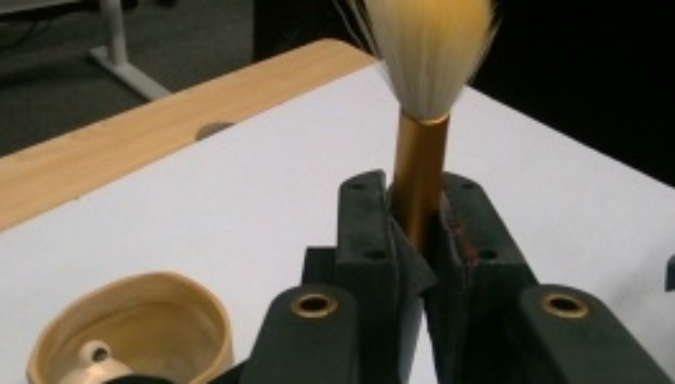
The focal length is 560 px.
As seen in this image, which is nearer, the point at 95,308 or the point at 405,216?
the point at 405,216

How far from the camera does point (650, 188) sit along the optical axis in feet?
1.622

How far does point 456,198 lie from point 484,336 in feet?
0.085

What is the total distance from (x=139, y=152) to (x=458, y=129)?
28.8cm

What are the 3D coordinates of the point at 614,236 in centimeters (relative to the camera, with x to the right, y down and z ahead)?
(22.2, 3.6, 43.8)

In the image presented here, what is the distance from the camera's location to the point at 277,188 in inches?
16.83

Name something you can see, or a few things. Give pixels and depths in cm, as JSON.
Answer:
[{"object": "cup", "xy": [134, 334], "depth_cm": 26.4}]

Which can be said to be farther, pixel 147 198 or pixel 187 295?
pixel 147 198

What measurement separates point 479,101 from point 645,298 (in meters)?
0.260

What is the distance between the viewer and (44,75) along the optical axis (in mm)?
1700

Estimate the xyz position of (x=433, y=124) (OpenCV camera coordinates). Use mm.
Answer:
(15, -10, 85)

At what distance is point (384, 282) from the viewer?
3.03 inches

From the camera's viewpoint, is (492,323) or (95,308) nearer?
(492,323)

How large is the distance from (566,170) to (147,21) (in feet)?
6.373

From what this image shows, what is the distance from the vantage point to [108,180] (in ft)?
1.436

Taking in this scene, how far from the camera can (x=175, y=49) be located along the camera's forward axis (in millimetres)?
1955

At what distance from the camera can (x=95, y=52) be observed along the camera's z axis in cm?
180.0

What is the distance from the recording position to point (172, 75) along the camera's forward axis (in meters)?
1.824
